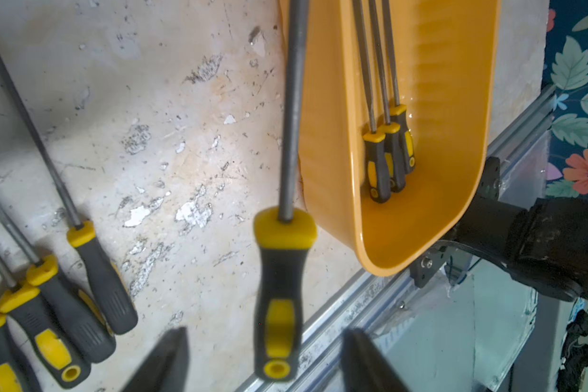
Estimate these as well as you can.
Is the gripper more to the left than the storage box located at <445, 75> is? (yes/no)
yes

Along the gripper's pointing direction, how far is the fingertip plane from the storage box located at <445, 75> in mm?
~208 mm

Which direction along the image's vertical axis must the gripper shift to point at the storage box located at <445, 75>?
up

